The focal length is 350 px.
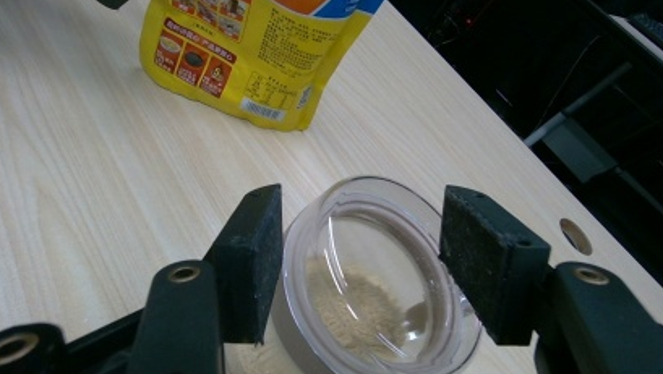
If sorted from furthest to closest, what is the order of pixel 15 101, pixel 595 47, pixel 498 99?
pixel 498 99, pixel 595 47, pixel 15 101

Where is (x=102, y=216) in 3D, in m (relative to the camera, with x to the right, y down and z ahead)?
(-0.126, 0.016, 0.193)

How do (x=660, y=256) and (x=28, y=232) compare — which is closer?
(x=28, y=232)

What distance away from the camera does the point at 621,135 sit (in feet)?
5.170

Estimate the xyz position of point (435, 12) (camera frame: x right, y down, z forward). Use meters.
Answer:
(0.480, -0.808, 1.621)

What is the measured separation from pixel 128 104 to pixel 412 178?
243 mm

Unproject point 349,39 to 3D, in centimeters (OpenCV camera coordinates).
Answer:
(1.2, -10.0, 23.8)

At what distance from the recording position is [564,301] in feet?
0.199

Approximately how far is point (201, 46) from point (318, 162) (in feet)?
0.400

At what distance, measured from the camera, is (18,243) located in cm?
16.9

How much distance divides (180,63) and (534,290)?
10.31 inches

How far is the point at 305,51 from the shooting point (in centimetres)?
23.1

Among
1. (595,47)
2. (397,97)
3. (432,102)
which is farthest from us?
(595,47)

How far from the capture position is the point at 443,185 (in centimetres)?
35.6

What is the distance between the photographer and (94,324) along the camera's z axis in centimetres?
16.4

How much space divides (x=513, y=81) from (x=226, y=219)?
1.967 m

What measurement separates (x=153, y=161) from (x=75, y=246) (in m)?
0.069

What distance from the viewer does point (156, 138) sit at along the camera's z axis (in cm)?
23.7

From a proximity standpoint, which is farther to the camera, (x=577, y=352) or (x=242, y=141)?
(x=242, y=141)

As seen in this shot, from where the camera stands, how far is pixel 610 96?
1.360 meters

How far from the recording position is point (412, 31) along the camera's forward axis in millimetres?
558

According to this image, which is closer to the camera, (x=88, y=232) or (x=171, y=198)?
(x=88, y=232)

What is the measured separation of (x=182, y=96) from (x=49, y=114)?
0.274 feet
